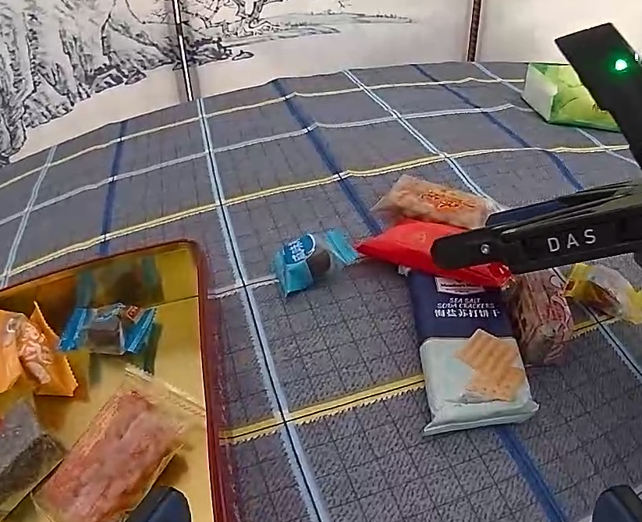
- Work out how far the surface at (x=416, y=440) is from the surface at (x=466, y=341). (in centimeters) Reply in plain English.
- My estimate is 6.3 centimeters.
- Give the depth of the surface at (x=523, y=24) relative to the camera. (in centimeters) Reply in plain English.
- Looks like 78.5 centimeters.
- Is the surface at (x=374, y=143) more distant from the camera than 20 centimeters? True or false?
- true
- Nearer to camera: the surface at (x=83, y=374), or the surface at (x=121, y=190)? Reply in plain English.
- The surface at (x=83, y=374) is the nearer one.
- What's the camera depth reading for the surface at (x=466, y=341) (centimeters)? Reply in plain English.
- The depth is 25.2 centimeters.
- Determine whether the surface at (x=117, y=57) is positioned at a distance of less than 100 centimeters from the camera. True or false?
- true
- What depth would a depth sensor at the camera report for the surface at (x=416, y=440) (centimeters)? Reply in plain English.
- Maybe 22.5 centimeters.
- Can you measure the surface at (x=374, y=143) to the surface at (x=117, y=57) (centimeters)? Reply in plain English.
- Approximately 46.1 centimeters.
